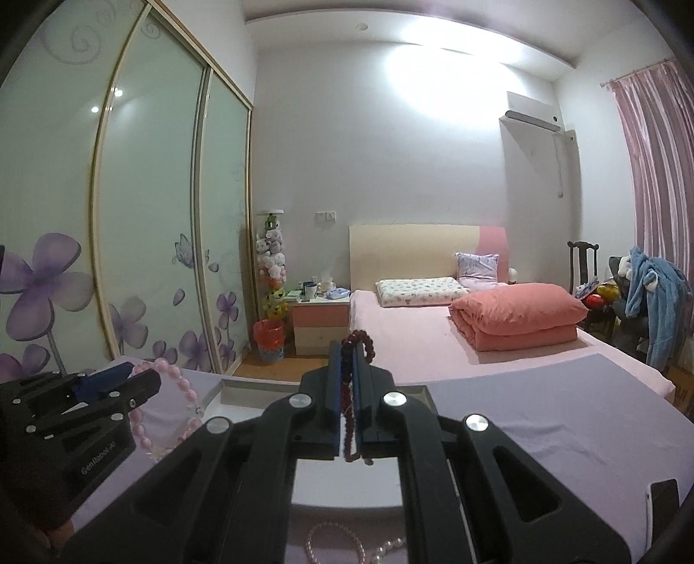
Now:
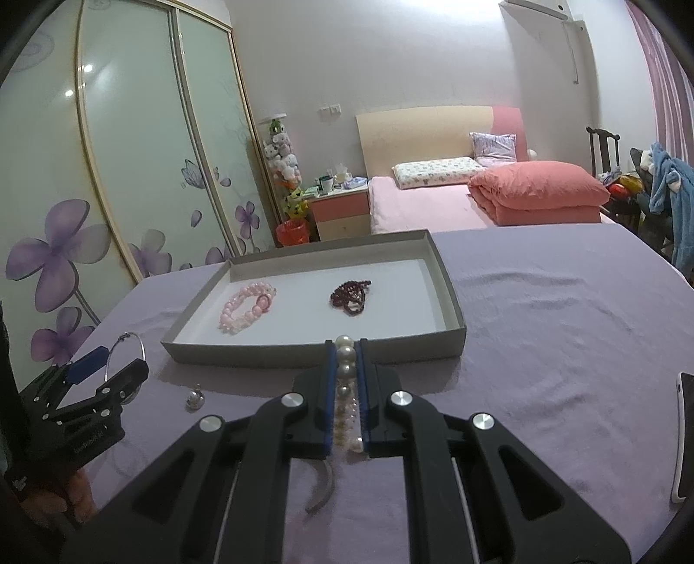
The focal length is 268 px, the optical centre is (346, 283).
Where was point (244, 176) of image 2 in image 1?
[232, 265]
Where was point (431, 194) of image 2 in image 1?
[412, 314]
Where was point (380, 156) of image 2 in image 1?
[367, 270]
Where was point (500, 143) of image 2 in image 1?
[483, 264]
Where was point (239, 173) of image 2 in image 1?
[228, 261]
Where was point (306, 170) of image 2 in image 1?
[291, 274]
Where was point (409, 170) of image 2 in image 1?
[393, 288]
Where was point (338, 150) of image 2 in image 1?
[326, 258]
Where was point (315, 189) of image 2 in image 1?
[297, 293]
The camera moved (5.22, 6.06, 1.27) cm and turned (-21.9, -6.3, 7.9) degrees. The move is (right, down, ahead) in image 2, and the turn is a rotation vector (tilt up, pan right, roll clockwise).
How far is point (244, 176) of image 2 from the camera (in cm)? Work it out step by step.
Same point in image 1: (232, 265)
Lens distortion: too large to triangulate
Depth by eye: about 178.9 cm
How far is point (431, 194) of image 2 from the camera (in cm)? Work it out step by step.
Same point in image 1: (412, 314)
Lens distortion: too large to triangulate
Depth by eye: about 150.1 cm
